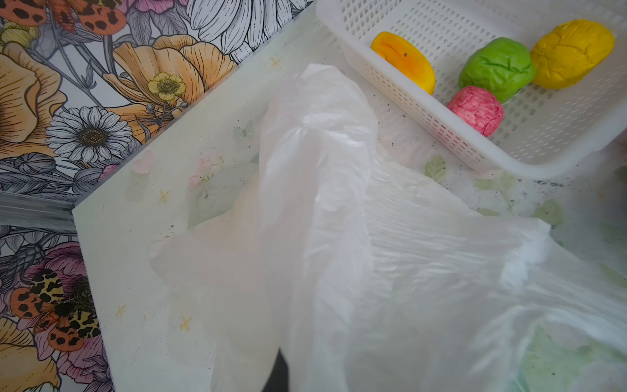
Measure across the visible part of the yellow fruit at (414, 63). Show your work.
Actual span ~ 11.2 cm
Edges: (377, 35), (435, 80)
Span in pixels = sqrt((435 - 377)**2 + (80 - 35)**2) = 73 px
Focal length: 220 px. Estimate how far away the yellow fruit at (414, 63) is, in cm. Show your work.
Distance from the camera = focal length * actual span / span in pixels = 220 * 11.2 / 73 = 33.8 cm
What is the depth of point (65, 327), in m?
0.393
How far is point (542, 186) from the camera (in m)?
0.288
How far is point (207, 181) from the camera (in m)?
0.414
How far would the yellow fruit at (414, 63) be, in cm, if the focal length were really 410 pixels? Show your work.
Distance from the camera = focal length * actual span / span in pixels = 410 * 11.2 / 73 = 62.9 cm
